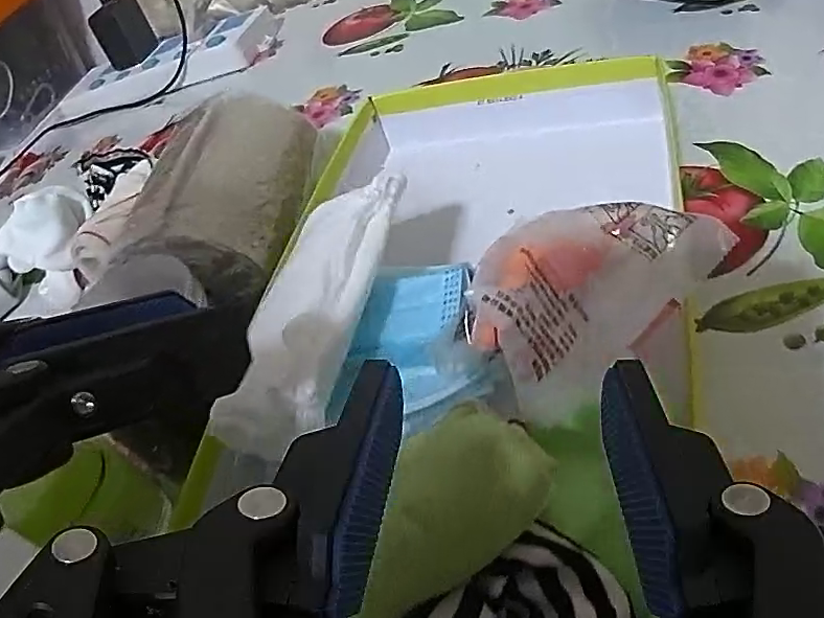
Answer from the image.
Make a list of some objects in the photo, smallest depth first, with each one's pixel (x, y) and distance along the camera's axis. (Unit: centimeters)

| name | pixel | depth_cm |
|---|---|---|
| clear plastic bag | [564, 296] | 18.4 |
| blue face mask | [413, 319] | 18.9 |
| white power strip | [230, 46] | 49.9 |

